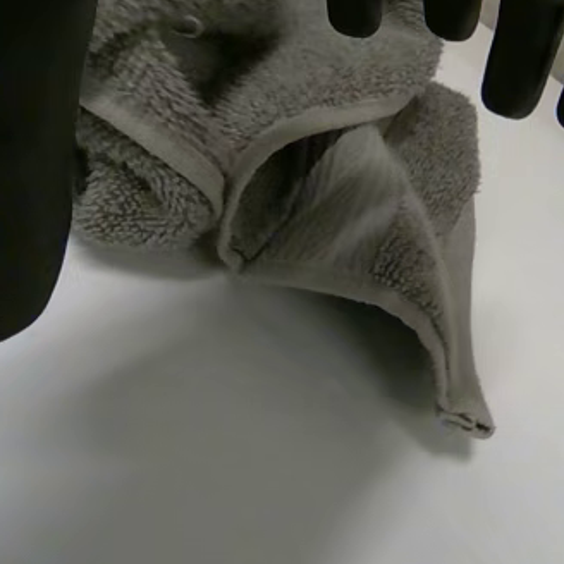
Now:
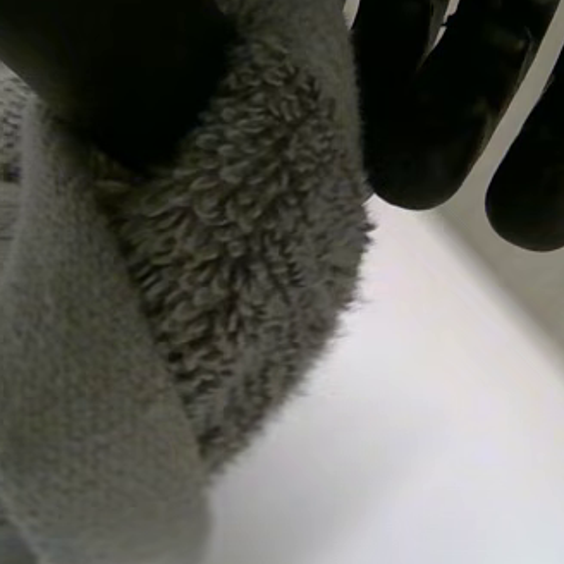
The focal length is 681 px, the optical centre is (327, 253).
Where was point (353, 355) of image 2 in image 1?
out of view
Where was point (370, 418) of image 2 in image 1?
out of view
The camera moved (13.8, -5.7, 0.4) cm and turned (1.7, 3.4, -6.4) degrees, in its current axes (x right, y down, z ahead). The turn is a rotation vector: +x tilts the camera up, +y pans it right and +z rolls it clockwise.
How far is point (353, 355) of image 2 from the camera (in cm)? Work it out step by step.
Match in image 1: out of view, so can't triangulate
Estimated depth: about 44.6 cm
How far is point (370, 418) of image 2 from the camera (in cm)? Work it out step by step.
Match in image 1: out of view, so can't triangulate
Estimated depth: about 41.1 cm
